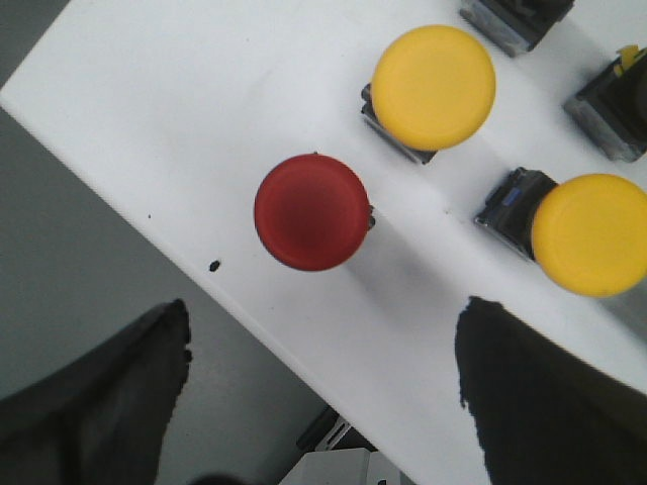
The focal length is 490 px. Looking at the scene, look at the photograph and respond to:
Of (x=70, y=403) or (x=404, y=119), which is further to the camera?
(x=404, y=119)

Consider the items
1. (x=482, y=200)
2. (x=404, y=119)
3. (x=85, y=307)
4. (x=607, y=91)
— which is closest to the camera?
(x=404, y=119)

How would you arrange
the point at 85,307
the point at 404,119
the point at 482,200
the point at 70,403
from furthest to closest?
the point at 85,307 > the point at 482,200 > the point at 404,119 > the point at 70,403

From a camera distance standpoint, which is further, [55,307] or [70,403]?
[55,307]

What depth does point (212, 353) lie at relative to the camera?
3.560ft

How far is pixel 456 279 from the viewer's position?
0.233 m

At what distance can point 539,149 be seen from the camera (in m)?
0.225

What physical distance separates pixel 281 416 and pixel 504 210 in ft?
3.237

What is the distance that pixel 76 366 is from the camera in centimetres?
8.3

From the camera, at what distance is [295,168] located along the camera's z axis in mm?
161

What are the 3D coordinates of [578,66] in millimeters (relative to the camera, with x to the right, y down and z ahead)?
(113, -68, 222)

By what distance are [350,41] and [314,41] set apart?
0.016 m

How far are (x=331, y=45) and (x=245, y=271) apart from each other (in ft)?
0.373

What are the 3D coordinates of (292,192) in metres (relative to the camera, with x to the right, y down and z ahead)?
(-0.010, -0.009, 0.161)

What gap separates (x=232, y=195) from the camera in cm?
23.8

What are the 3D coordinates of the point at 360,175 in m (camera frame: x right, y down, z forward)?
(0.017, -0.021, 0.233)

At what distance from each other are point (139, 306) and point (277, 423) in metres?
0.391

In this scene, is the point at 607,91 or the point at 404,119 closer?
the point at 404,119

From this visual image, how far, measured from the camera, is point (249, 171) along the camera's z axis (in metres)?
0.237

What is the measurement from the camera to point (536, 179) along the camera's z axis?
194mm

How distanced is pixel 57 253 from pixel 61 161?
0.953 metres

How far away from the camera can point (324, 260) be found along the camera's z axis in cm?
16.2

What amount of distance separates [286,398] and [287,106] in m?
0.945
